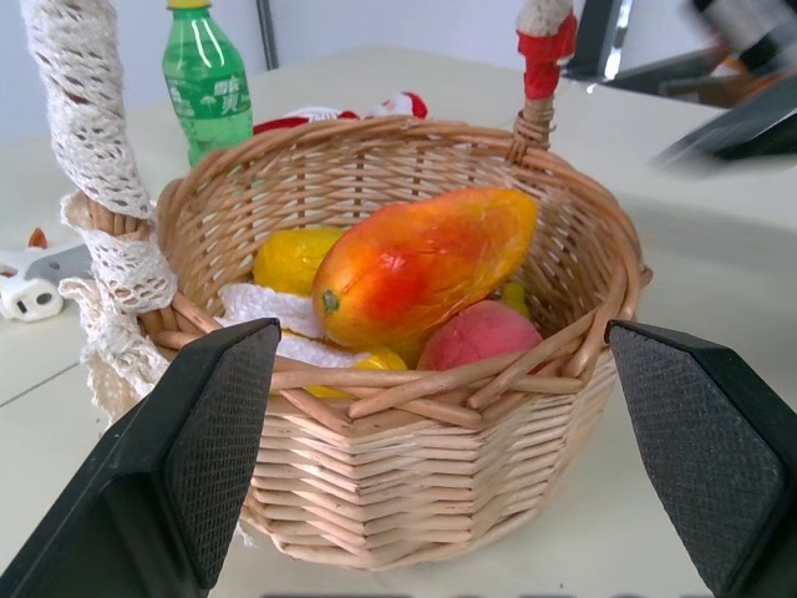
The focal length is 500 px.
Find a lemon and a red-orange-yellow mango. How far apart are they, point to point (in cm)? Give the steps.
Lemon: at (293, 256), depth ~ 26.5 cm
Red-orange-yellow mango: at (424, 262), depth ~ 19.3 cm
Difference across the image ~ 6.7 cm
Depth difference = 26.5 - 19.3 = 7.2 cm
Distance = sqrt(difference across the image**2 + depth difference**2) = sqrt(6.7**2 + 7.2**2) = 9.8 cm
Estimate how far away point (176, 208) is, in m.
0.204
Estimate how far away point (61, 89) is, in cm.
10.7
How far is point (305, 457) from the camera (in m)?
0.142
